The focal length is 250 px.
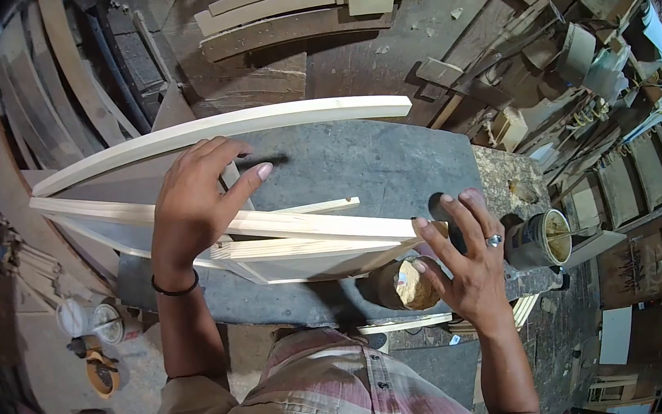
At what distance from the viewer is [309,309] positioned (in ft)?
1.880

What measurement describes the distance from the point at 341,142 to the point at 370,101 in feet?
1.439

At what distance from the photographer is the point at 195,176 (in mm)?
195

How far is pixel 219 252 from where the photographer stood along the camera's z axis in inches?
9.83

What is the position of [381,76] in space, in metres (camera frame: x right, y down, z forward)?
(0.189, -0.504, 0.869)

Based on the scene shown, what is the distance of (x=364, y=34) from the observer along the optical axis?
654 millimetres

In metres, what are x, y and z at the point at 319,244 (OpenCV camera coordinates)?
(-0.012, 0.039, 0.264)

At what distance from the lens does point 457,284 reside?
238 mm

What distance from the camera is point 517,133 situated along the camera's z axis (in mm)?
897

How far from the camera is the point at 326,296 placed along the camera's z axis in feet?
3.258

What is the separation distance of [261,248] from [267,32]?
23.71 inches

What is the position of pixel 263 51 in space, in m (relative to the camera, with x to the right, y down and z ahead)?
(-0.225, -0.513, 0.702)

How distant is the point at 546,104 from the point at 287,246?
142.7 centimetres

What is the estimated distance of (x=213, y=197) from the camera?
0.207 metres

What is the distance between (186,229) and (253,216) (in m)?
0.069

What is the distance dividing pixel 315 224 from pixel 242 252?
84 mm

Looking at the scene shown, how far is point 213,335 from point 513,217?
93.7 cm

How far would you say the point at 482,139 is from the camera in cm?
106.5
